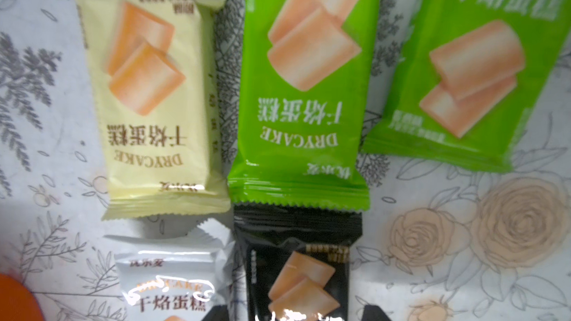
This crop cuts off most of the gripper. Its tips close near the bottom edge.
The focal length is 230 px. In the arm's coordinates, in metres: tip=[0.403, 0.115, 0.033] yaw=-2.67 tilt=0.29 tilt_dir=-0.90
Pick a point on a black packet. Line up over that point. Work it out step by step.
Black packet: pixel (296, 276)
Spot straight below the gripper: (296, 313)
Offset right in the image ~ 0.000 m
Offset up in the image ~ 0.015 m
Image right, in the arm's axes = (cos(yaw), sin(yaw)) = (cos(-2.67), sin(-2.67)) = (-0.891, -0.454)
Image up, in the arm's axes = (-sin(yaw), cos(yaw)) = (0.454, -0.891)
Move = offset right * image right + offset up * image up = 0.000 * (-0.891, -0.454) + 0.015 * (0.454, -0.891) = (0.007, -0.013) m
Goal = tip + move = (0.403, 0.115) + (0.007, -0.013) = (0.410, 0.102) m
Distance to move = sqrt(0.007**2 + (-0.013)**2) = 0.015 m
Lined up before moving (within 0.02 m)? 0.015 < 0.02, so yes
